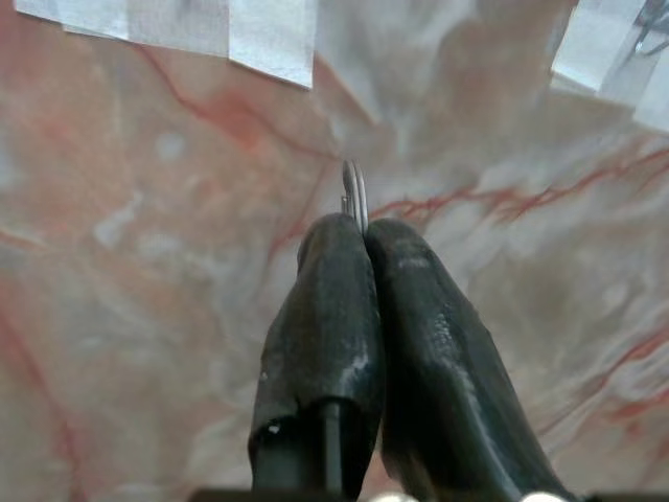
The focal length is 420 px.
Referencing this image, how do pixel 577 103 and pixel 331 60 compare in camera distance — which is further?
pixel 577 103

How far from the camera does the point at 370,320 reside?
6.1 centimetres

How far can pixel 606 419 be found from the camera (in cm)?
35.6

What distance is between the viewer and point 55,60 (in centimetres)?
15.0

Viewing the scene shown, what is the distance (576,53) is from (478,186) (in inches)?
2.92

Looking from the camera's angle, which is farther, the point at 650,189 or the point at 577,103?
the point at 650,189

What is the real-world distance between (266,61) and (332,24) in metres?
0.030

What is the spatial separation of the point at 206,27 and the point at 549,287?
0.777 ft

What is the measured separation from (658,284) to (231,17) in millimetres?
315

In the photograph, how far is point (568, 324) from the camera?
28.3 cm

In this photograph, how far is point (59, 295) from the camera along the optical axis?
19.1 cm

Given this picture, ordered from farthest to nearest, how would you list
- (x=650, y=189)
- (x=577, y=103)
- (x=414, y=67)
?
1. (x=650, y=189)
2. (x=577, y=103)
3. (x=414, y=67)

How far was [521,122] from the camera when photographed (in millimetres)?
205

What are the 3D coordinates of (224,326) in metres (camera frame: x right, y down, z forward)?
(-0.057, 0.042, 0.220)

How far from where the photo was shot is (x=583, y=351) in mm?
302

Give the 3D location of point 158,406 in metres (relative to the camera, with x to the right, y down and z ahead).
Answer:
(-0.098, 0.089, 0.233)

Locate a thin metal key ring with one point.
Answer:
[355, 192]

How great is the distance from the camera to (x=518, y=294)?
0.847ft
